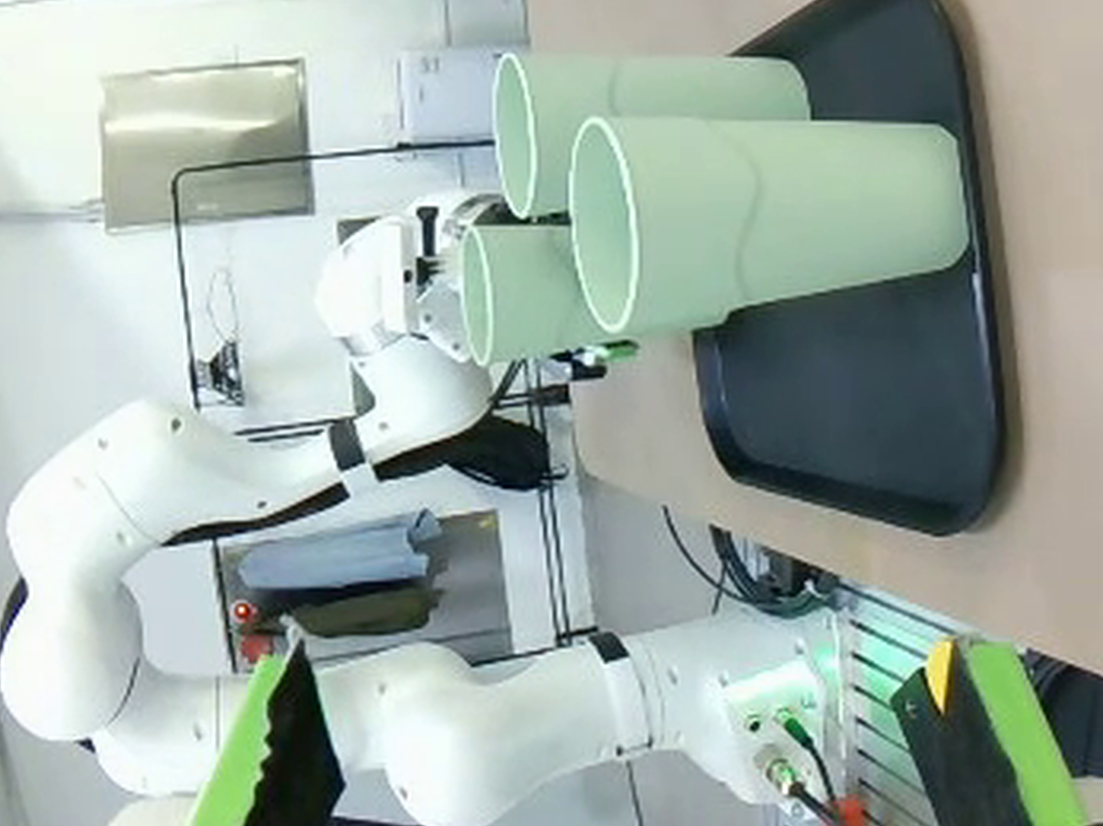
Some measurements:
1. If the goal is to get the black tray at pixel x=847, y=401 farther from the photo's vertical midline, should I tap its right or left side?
Left
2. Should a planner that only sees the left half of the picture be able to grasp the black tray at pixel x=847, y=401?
No
